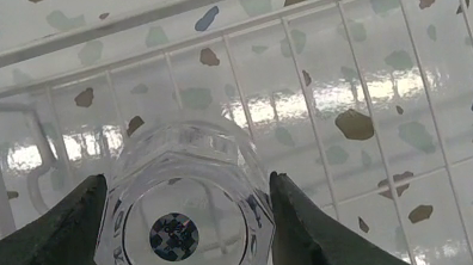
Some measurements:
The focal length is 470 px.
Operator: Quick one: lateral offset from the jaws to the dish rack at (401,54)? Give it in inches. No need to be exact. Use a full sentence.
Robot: The left/right gap between the gripper fingers and the dish rack at (401,54) measures 4 inches to the right.
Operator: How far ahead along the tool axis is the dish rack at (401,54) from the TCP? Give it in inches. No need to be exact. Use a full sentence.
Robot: In the pointing direction, the distance still to close between the jaws and the dish rack at (401,54) is 4 inches.
